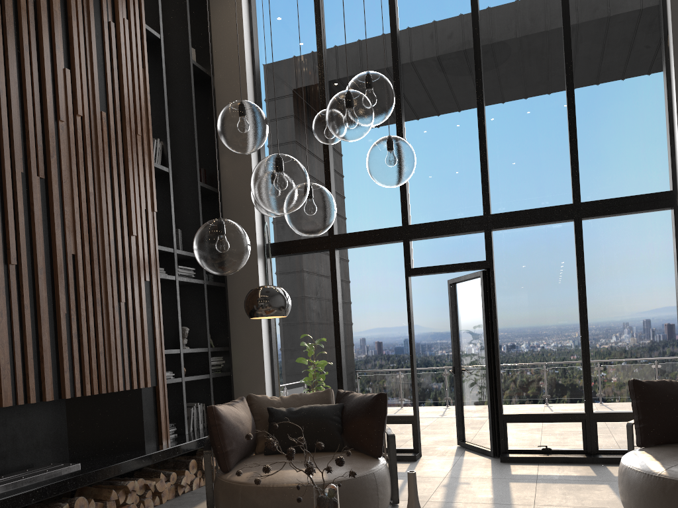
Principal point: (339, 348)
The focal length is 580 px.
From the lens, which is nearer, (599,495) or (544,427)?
(599,495)

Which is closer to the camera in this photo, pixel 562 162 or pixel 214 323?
pixel 562 162

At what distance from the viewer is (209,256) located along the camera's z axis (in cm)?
236

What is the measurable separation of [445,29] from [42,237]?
4.60 meters

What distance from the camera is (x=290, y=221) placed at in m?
2.57

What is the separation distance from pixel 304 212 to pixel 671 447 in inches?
127

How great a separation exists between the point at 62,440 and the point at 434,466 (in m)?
3.42

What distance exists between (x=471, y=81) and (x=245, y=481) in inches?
185

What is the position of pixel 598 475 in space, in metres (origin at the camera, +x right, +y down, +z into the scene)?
(2.26, 1.11, 5.05)

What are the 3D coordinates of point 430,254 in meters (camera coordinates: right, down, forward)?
(0.98, -1.01, 6.25)

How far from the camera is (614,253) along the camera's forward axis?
5634mm

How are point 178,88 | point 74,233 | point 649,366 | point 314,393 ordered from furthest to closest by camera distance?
point 178,88
point 649,366
point 314,393
point 74,233

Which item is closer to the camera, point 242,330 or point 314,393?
point 314,393

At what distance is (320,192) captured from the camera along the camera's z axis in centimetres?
253

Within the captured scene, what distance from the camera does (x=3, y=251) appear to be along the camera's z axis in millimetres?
3872

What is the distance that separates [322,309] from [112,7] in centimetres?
349

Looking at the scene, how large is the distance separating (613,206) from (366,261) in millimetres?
2536

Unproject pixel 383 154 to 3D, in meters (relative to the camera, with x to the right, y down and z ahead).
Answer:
(0.20, -0.89, 2.65)

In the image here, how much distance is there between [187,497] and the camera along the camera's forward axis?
16.9 ft

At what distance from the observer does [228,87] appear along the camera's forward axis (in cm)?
674

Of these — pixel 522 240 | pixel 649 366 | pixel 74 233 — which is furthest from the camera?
pixel 522 240

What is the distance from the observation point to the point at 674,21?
17.0 ft

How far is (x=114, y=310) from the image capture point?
4.81m
